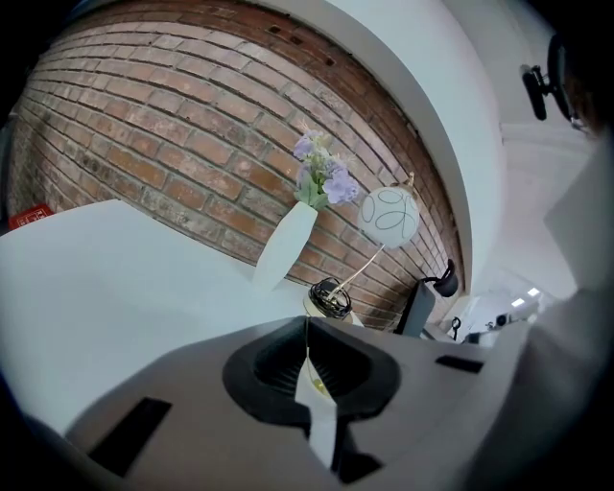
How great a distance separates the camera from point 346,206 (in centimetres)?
42.3

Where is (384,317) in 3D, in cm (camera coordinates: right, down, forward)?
(46.4, 44.3, 76.1)

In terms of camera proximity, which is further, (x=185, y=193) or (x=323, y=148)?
(x=185, y=193)

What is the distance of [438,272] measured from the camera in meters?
0.848

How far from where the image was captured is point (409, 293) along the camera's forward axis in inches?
30.17

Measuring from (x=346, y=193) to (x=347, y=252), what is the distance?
0.273m

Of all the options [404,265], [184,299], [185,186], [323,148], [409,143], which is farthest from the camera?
[404,265]

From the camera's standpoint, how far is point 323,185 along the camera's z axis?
224 mm

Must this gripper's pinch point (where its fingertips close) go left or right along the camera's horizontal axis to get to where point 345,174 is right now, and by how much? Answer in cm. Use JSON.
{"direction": "right", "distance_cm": 6.1}

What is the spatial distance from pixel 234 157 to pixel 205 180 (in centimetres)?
8.7

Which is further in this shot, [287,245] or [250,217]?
[250,217]

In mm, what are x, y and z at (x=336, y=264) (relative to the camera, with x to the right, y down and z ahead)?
(99, 67, 487)

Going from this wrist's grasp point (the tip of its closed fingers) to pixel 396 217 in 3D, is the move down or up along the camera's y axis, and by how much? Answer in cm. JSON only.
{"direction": "up", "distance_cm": 10.3}

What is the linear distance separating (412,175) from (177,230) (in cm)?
58.4

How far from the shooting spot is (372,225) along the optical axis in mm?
265

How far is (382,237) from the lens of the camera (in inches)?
10.29

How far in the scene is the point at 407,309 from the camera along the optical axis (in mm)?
571

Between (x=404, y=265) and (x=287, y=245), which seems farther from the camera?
(x=404, y=265)

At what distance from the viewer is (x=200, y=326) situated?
0.527 ft

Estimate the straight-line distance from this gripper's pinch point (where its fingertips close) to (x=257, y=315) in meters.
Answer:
0.190

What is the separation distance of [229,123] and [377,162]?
0.432m

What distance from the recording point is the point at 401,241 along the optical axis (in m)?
0.257

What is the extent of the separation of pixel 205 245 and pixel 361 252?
0.492m

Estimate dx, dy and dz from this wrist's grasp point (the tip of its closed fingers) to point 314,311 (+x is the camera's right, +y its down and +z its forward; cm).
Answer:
(0.8, 10.4, 21.3)

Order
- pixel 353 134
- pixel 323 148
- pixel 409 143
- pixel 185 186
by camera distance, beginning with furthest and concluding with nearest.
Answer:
pixel 409 143 → pixel 353 134 → pixel 185 186 → pixel 323 148

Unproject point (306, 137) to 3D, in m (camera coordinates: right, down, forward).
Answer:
(-0.001, -0.180, 0.210)

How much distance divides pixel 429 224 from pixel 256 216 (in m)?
0.785
